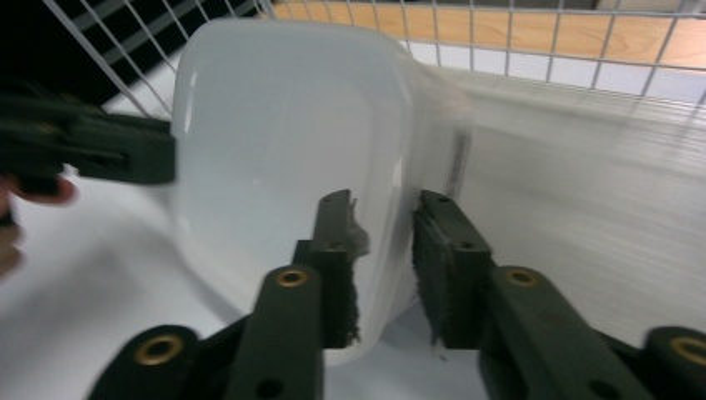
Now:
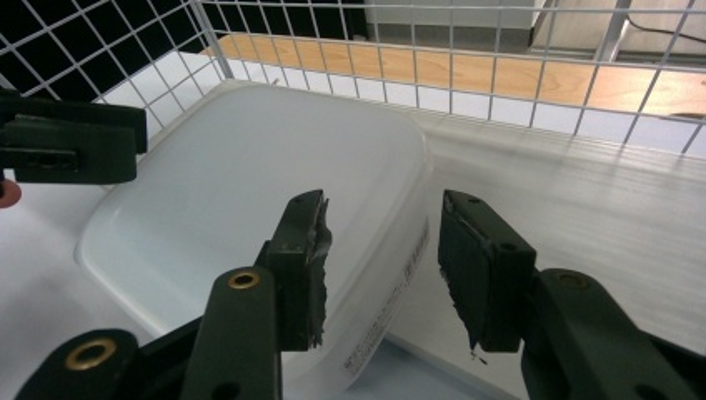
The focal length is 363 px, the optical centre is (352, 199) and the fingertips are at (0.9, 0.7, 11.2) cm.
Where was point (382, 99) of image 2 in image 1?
[434, 61]
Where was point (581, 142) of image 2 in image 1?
[649, 102]
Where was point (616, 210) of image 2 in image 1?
[683, 174]
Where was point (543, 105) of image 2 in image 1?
[609, 65]
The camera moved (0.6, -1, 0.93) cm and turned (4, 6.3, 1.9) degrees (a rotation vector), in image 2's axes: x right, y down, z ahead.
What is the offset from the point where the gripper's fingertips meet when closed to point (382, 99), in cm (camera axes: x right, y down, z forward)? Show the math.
Same point in image 1: (434, 61)
Lens distortion: small
Corrected for the turn = (434, 61) rotated by (-4, -6.3, -1.9) degrees = (387, 90)
Disparity in y = 90 - 99 = -9 px, too small to triangulate
Estimated depth: about 30.2 cm
Right of the camera = (x - centre x) * depth / focal length = (382 - 352) * 30.2 / 363 = 2.5 cm
Down from the camera = (y - centre y) * depth / focal length = (99 - 199) * 30.2 / 363 = -8.3 cm
From the fingertips = (right, down, depth) - fingertips = (2.5, -8.3, 30.2) - (0.9, 0.7, 11.2) = (1.6, -9.0, 19.0) cm
Between the fingers? no
